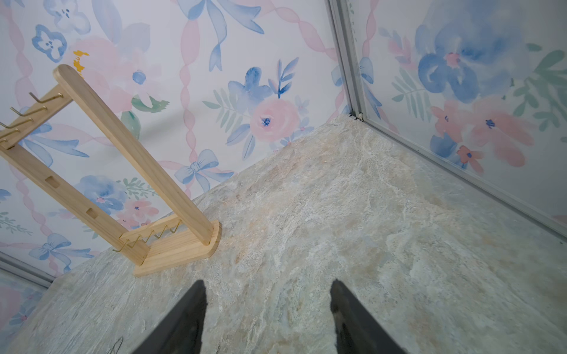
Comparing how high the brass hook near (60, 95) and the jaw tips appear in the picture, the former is higher.
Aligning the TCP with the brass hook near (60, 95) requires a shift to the left.
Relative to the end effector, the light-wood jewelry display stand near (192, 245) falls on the left.
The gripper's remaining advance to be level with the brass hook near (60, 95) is 22.7 cm.
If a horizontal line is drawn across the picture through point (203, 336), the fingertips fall above it.
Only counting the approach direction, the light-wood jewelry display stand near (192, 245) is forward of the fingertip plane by 28.4 cm.
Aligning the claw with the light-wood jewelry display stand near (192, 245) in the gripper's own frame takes 18.7 cm to the left and 25.2 cm down.
